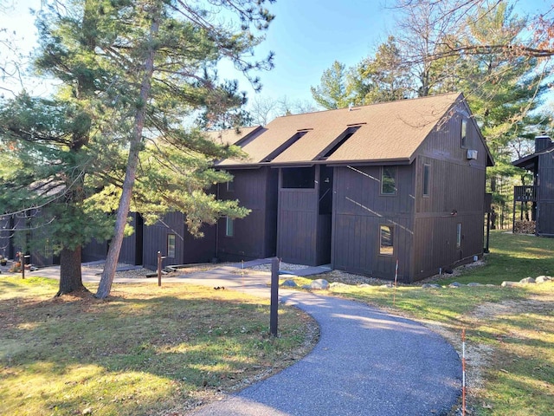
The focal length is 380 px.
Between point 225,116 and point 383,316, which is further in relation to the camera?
point 225,116

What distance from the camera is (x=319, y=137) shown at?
17.2 metres

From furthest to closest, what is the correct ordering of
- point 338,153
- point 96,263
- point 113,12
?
point 96,263 > point 338,153 > point 113,12

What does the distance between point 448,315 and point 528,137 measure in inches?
1026

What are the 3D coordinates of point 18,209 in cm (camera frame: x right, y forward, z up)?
(-550, 813, -3)

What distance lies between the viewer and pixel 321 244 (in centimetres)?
1598

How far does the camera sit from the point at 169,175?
10477 mm

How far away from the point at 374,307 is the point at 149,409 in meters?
5.44

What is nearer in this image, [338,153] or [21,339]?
[21,339]

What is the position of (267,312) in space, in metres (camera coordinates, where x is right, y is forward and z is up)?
(-0.18, 7.54, -2.06)

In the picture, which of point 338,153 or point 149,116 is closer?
point 149,116

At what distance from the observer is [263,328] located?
630cm

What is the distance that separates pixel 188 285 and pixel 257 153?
26.2 feet

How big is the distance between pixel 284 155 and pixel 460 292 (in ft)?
31.2

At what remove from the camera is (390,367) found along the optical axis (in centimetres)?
473

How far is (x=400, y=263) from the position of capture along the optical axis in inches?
536

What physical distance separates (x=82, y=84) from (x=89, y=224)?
10.8 ft

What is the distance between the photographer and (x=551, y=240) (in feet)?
73.7

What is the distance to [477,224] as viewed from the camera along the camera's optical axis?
19.6 meters

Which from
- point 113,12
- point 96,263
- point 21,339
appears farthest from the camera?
point 96,263

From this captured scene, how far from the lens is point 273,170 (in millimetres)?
17812

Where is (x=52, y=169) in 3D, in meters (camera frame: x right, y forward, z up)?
(-4.90, 8.32, 0.84)

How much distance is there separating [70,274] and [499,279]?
14.9 meters
